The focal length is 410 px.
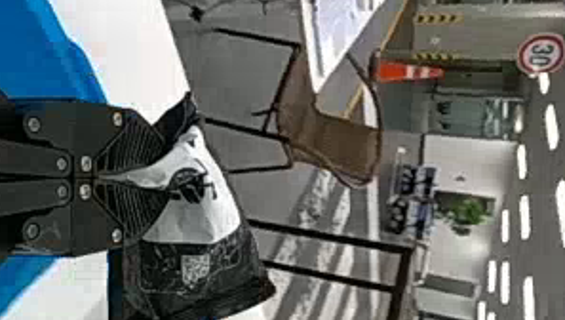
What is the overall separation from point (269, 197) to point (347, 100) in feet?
6.343

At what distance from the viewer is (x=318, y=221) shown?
3698mm

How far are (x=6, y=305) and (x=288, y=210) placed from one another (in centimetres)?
275.7

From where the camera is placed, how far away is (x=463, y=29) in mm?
7304

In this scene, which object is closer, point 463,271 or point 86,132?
point 86,132

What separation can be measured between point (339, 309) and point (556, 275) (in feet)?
10.861

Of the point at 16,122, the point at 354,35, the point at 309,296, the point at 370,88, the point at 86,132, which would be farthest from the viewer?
the point at 309,296

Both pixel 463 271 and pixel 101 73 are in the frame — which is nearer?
pixel 101 73

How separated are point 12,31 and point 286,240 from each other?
2.820m

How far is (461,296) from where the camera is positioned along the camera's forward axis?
28.977 ft

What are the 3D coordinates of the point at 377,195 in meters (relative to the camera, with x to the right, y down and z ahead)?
(1.529, 0.568, 6.536)

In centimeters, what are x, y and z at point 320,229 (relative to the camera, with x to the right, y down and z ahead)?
(35.7, 64.9, 380.2)

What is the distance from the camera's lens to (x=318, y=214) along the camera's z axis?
12.064 ft

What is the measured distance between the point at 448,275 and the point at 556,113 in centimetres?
403.3

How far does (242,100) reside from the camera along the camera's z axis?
2.212 metres

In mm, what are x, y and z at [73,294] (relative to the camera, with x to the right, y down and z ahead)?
(-200, 129, 393)

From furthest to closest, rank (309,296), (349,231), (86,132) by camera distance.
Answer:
(349,231) > (309,296) > (86,132)

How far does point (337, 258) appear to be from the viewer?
14.571 ft

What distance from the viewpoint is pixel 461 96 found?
9.398m

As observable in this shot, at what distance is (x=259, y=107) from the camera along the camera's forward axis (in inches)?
94.31

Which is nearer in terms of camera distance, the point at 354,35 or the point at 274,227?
the point at 354,35

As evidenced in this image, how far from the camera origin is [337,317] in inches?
185.02

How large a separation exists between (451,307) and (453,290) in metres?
0.377
